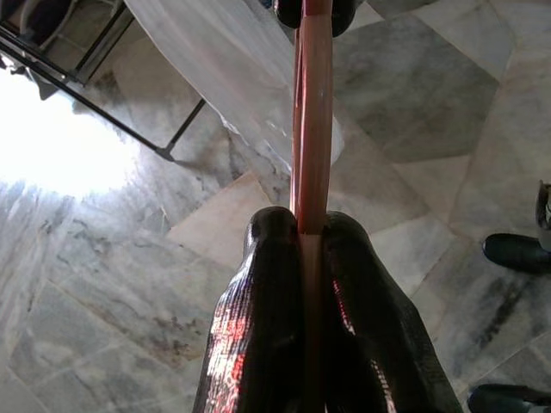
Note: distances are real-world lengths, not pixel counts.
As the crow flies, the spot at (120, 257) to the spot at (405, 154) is 885 mm.
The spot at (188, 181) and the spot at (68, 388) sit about 700 mm from each other.
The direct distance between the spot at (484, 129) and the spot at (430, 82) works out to 190 mm.
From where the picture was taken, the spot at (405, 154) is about 852 mm away.
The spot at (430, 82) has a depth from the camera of 899 mm.
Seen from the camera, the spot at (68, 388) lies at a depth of 1026 mm.
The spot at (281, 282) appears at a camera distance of 63 mm.
